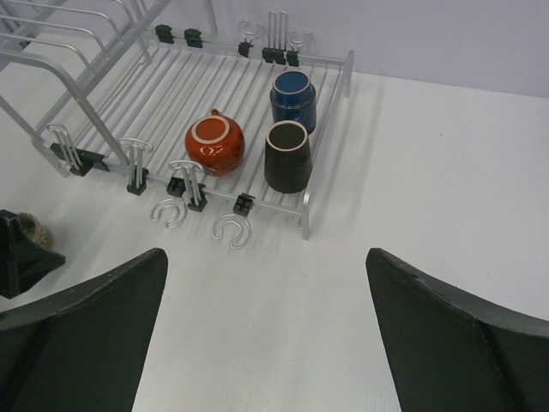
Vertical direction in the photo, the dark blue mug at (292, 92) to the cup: down.
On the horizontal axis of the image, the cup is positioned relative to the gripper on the right.
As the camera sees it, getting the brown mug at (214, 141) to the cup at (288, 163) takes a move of 3.7 inches to the right, 1.3 inches down and 1.1 inches back.
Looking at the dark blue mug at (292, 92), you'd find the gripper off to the left in this shot.
